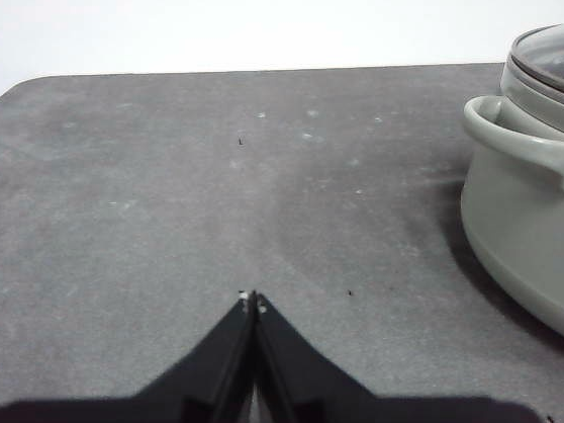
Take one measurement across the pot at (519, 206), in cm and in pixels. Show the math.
Physical size ≈ 16.7 cm
Edges: (514, 38), (514, 300)
Size in pixels = 300 - 38 = 262 px
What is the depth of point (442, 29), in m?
0.73
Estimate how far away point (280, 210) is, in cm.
40.0
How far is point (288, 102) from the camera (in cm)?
62.6
